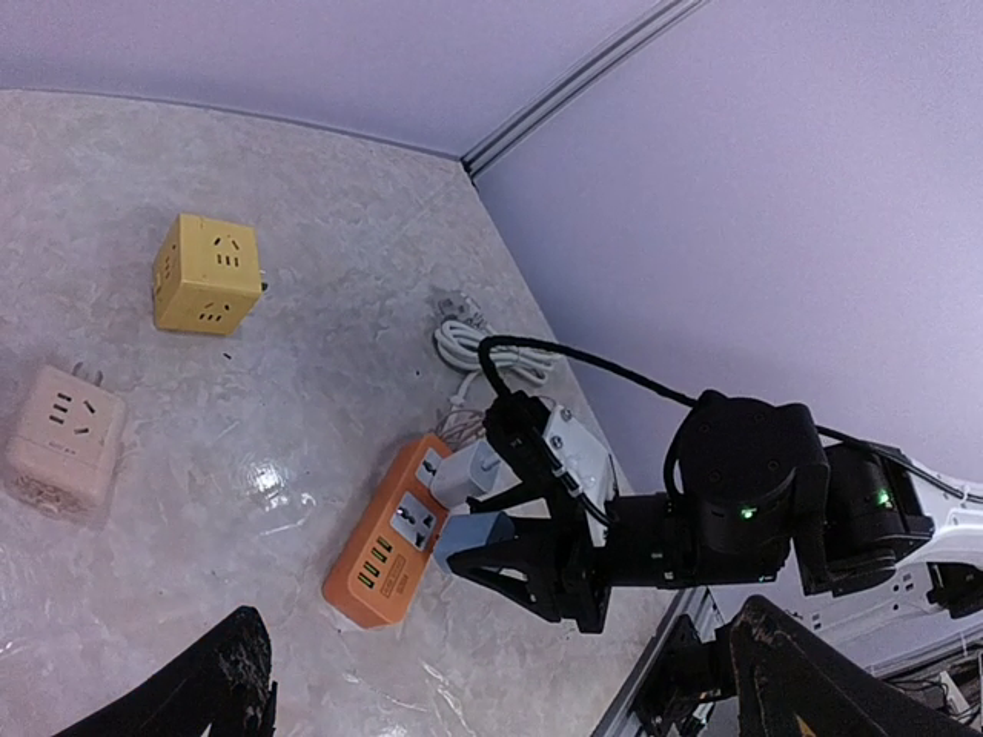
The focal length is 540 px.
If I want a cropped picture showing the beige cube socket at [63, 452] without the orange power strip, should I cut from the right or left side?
right

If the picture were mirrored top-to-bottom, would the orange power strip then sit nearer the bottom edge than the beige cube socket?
no

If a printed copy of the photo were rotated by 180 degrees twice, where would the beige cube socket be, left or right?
left

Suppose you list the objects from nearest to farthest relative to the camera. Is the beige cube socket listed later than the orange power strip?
no

